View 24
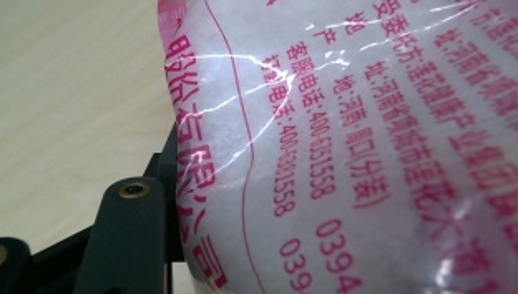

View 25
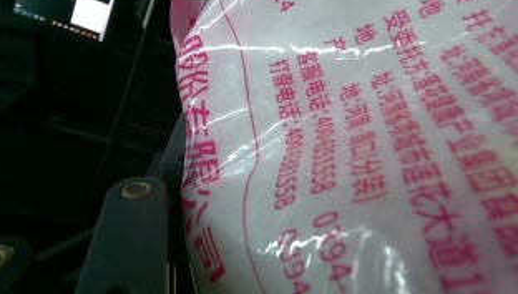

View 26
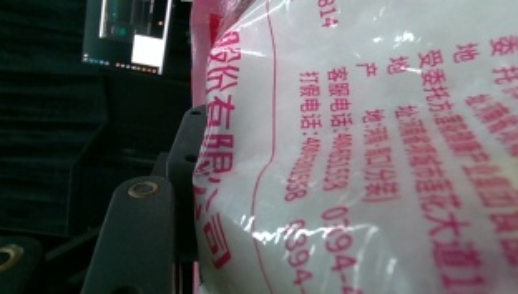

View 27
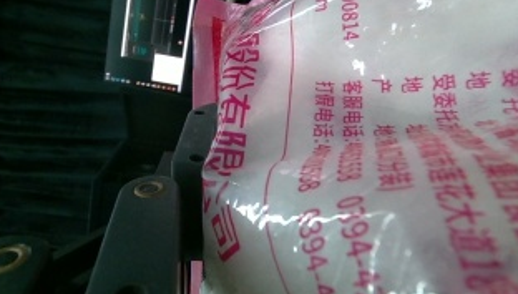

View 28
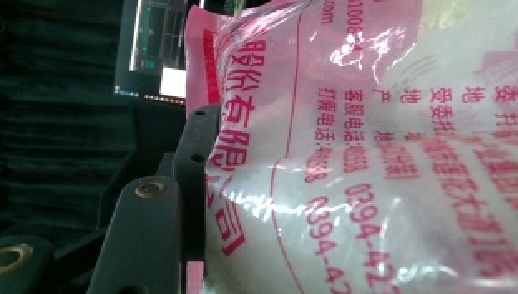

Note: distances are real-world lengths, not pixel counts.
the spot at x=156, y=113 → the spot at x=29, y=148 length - 96.0 centimeters
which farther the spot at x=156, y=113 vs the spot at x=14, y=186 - the spot at x=14, y=186
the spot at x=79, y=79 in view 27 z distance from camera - 210.4 centimeters
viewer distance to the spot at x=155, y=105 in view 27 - 190.9 centimeters
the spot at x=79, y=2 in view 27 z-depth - 198.4 centimeters
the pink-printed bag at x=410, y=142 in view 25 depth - 7.0 centimeters
